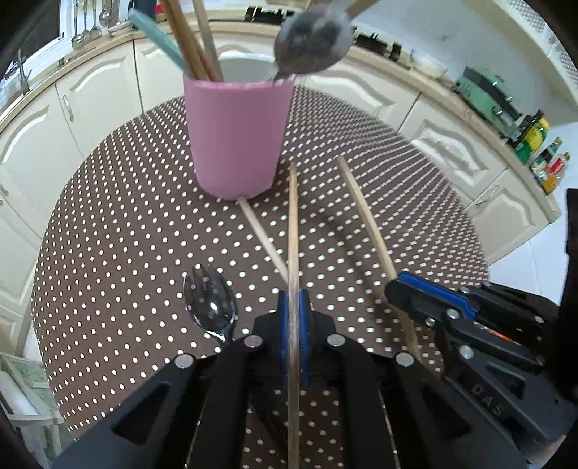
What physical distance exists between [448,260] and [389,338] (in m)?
0.127

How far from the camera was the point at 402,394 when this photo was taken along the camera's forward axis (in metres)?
0.050

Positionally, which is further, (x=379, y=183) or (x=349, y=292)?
(x=379, y=183)

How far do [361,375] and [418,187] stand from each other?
27.2cm

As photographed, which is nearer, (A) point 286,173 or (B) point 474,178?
(A) point 286,173

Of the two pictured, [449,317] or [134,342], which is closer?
[449,317]

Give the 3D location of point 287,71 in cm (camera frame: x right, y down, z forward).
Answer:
(-0.2, -9.1, 9.4)

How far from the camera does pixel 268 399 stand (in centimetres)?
11.8

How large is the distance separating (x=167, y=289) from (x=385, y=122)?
705mm

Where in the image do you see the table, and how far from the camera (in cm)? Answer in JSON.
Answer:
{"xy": [119, 231], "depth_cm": 14.8}

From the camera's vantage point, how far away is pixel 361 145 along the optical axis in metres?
0.271

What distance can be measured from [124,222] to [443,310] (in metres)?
0.240

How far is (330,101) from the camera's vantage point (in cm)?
32.7

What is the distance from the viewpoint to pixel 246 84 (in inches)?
3.74

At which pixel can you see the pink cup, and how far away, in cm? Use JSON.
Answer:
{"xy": [237, 139], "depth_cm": 12.7}

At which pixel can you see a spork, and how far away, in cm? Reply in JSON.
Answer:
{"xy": [210, 307], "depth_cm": 13.5}

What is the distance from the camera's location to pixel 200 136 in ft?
0.404

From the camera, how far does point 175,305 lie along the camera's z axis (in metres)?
0.134

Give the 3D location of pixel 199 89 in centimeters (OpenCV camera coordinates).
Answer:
(-5.0, -8.3, 9.2)

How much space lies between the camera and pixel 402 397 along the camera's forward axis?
0.161ft
